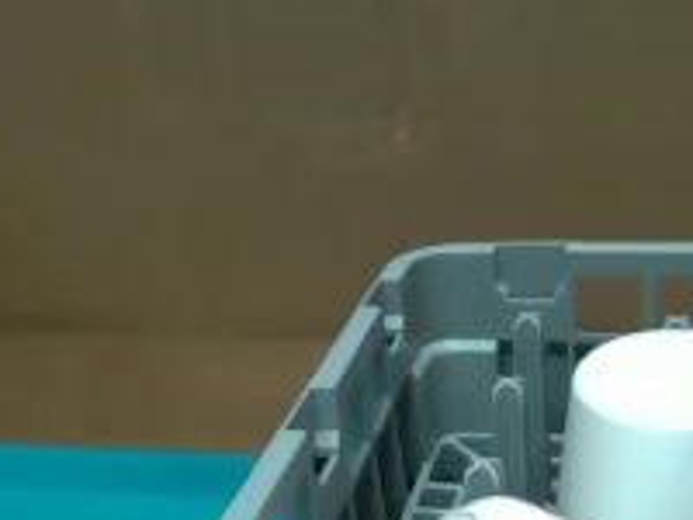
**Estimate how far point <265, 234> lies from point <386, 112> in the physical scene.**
102 millimeters.

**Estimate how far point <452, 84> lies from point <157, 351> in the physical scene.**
230 millimeters.

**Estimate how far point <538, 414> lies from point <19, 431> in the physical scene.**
288 millimeters.

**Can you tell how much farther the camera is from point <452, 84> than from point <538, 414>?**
152 millimeters.

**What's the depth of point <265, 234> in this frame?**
646 millimeters.

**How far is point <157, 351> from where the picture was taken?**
660 millimeters.

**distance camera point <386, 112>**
602 millimeters.

